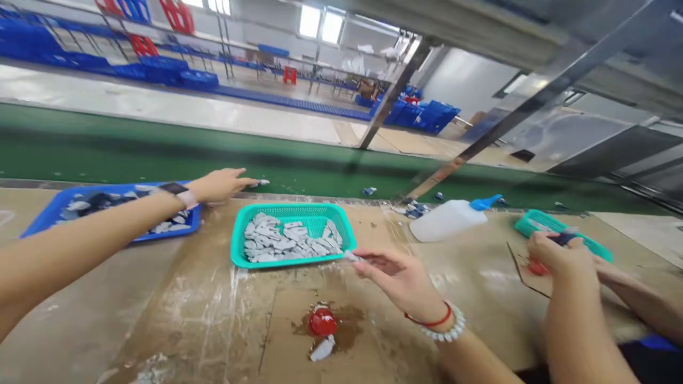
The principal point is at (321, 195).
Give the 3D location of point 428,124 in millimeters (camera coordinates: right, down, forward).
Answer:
(2304, -2016, 3670)

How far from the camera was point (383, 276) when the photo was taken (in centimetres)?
20.8

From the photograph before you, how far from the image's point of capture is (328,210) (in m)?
0.398

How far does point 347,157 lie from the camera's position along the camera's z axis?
76.8 cm

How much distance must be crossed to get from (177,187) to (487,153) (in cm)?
160.6

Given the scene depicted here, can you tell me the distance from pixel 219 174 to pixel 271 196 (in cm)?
13.2

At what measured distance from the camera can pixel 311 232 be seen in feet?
1.231

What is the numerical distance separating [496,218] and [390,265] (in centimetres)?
61.6

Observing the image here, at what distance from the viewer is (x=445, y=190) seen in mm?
963

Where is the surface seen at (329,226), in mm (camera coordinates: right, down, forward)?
(16, 93, 384)

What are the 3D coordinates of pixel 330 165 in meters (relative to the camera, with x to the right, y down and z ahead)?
(0.036, -0.172, 0.743)

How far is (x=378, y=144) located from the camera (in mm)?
884

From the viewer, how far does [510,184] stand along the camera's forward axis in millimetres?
1178

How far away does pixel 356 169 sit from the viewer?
766 millimetres

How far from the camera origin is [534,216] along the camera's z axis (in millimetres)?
588
